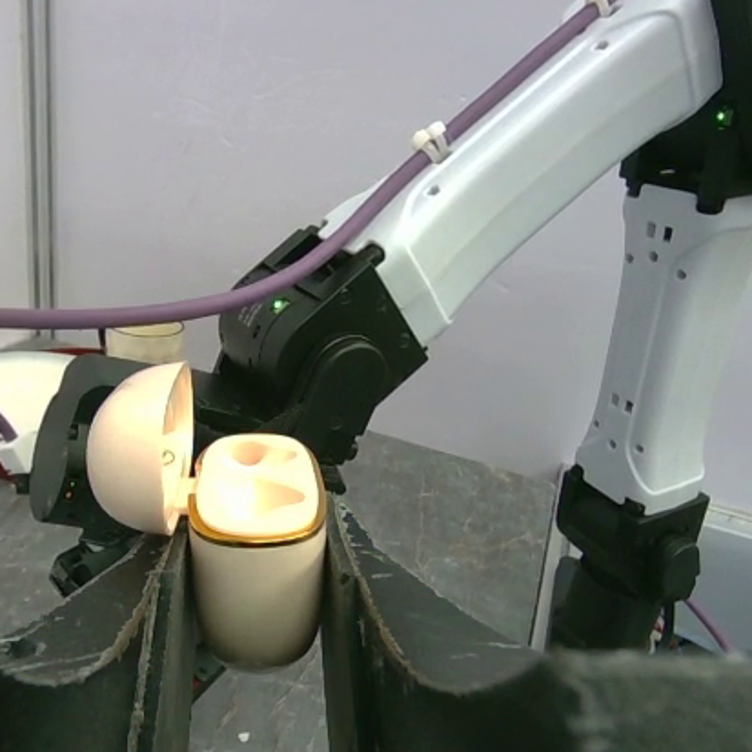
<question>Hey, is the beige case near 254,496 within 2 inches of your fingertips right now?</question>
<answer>Yes.</answer>
